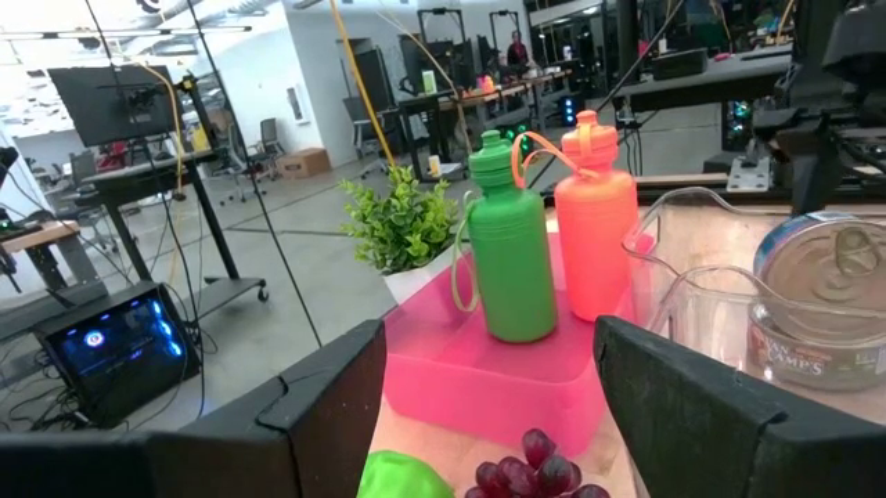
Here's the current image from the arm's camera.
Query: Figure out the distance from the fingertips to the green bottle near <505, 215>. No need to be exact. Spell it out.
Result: twenty-eight centimetres
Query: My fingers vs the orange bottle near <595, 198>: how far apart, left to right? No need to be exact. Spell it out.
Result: twelve centimetres to the right
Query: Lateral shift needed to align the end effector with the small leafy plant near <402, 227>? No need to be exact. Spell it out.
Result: six centimetres to the left
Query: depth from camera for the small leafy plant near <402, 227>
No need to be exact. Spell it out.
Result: forty-five centimetres
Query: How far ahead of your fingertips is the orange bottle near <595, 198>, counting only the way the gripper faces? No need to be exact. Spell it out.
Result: twenty-eight centimetres
